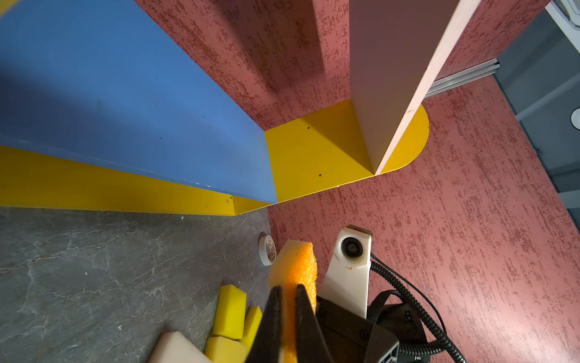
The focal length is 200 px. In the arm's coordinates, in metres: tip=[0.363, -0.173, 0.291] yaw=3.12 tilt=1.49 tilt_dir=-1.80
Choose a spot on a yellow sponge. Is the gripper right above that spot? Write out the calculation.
Yellow sponge: at (228, 323)
Going straight down, the gripper lands at: (78, 339)
Error right in the picture: about 0.306 m
Error up in the picture: about 0.111 m
Picture right, in the arm's axes = (cos(yaw), sin(yaw)) = (cos(3.12), sin(3.12)) = (-1.000, 0.022)
Picture up, in the arm's axes = (-sin(yaw), cos(yaw)) = (-0.022, -1.000)
Move = error right * picture right + error up * picture up = 0.306 * (-1.000, 0.022) + 0.111 * (-0.022, -1.000) = (-0.308, -0.104) m
Goal = tip + move = (0.363, -0.173) + (-0.308, -0.104) = (0.055, -0.277) m
Distance to move = sqrt((-0.308)^2 + (-0.104)^2) = 0.325 m
Lined up (within 0.02 m)? 0.325 >= 0.02, so no
